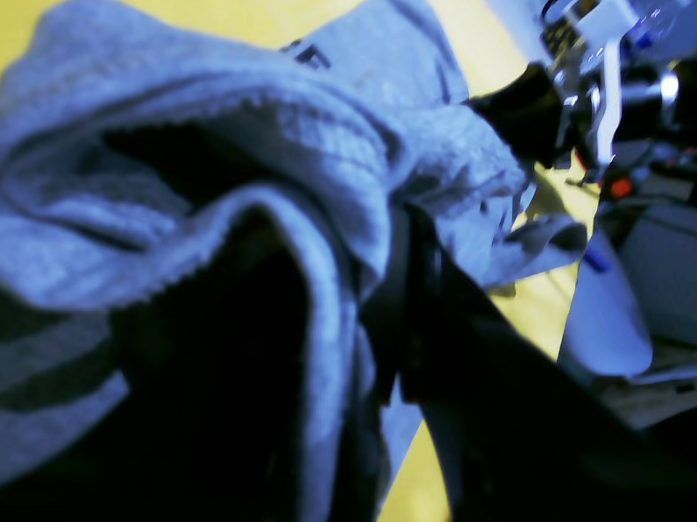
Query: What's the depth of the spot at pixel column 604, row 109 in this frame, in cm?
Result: About 34 centimetres.
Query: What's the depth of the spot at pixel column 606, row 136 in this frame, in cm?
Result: About 34 centimetres.
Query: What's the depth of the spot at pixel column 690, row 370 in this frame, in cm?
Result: About 110 centimetres.
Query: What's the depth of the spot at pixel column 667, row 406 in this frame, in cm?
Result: About 111 centimetres.
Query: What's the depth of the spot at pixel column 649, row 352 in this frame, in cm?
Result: About 115 centimetres.
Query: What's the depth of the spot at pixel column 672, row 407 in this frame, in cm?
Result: About 111 centimetres.
